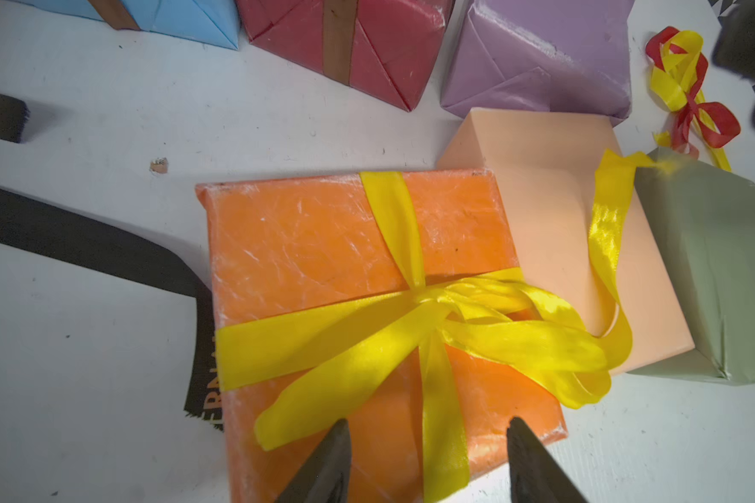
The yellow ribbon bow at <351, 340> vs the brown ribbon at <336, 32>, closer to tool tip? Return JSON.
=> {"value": "yellow ribbon bow"}
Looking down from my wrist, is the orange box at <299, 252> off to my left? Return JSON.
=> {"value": true}
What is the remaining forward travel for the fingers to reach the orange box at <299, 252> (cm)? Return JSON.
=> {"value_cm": 4.3}
